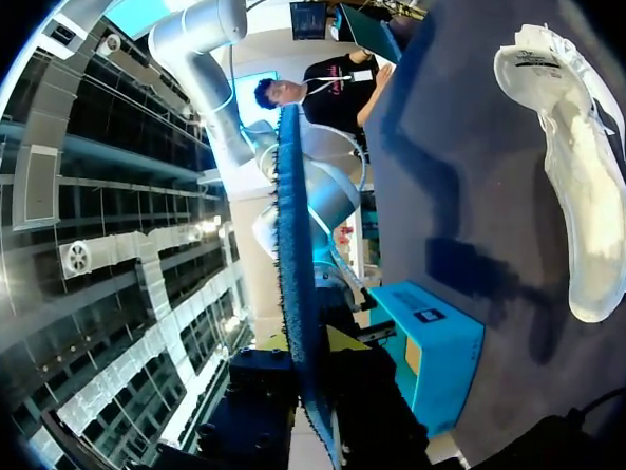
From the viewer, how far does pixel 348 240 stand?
1987 mm

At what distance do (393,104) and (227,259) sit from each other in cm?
630.4

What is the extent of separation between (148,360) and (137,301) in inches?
46.86

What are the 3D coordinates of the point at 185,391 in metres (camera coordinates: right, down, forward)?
(-2.941, 3.555, 3.551)

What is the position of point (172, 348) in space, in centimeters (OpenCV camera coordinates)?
(-296.6, 235.5, 357.8)

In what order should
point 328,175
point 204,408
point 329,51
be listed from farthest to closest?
point 204,408, point 329,51, point 328,175

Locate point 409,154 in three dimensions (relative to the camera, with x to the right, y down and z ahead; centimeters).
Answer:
(26.7, -22.5, 55.4)

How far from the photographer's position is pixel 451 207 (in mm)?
398

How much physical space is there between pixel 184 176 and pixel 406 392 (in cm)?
585.3

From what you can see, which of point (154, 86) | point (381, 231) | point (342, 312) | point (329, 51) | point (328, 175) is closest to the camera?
point (342, 312)

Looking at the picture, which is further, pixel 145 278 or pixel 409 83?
pixel 145 278

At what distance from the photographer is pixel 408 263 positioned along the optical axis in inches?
25.81

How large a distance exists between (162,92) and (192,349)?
19.933 ft

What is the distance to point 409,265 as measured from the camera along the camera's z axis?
651mm

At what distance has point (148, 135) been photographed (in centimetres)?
346.3

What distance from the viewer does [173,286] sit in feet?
14.22

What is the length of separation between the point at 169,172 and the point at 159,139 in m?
0.84

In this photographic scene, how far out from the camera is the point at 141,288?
3.37 m

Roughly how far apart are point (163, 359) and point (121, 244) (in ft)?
8.40

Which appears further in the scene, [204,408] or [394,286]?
[204,408]

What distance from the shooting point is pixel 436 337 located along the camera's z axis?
0.30 metres

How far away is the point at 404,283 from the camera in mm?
636

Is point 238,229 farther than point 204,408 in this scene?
No
